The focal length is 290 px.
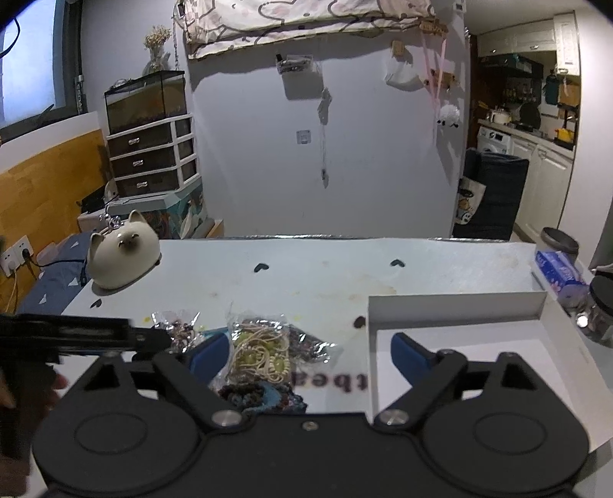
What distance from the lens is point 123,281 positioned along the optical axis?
1.607 ft

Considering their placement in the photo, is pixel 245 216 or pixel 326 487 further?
pixel 245 216

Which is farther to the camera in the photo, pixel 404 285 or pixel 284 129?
pixel 284 129

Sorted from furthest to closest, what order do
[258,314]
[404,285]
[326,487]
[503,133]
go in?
[503,133] → [404,285] → [258,314] → [326,487]

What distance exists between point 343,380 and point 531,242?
7.709ft

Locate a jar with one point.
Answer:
[600, 310]

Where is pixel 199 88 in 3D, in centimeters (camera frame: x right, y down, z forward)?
(-47.0, -73.9, 95.1)

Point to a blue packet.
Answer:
[559, 274]

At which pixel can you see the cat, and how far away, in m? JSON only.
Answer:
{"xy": [123, 255], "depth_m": 0.475}

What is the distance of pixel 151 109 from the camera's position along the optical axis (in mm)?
826

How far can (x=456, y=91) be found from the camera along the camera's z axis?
86.5cm

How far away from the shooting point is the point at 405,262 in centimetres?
52.9

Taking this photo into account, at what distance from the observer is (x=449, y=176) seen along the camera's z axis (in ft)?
3.562

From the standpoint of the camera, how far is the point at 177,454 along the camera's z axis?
0.133 feet

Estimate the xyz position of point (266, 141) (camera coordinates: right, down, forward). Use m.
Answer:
(-0.188, -0.512, 1.083)

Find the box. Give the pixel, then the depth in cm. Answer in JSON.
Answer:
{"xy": [456, 303], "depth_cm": 37.2}

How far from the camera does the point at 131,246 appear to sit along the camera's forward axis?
19.29 inches

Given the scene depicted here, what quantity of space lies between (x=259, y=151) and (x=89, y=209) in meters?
0.833

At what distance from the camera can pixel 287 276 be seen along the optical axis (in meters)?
0.509

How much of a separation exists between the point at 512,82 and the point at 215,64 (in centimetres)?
312.5

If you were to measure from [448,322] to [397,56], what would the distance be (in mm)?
990
